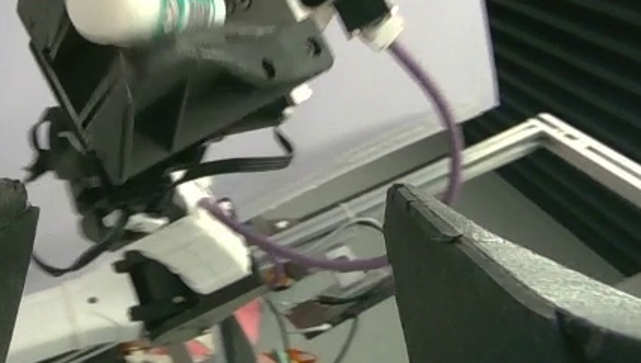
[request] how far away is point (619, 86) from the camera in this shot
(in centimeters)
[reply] roughly 298.4 cm
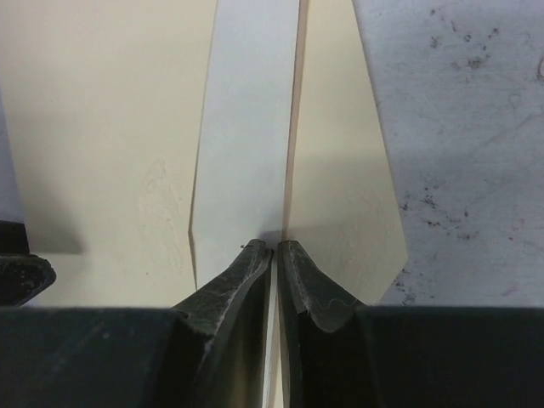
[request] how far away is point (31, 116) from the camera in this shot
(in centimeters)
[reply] roughly 15.7 cm
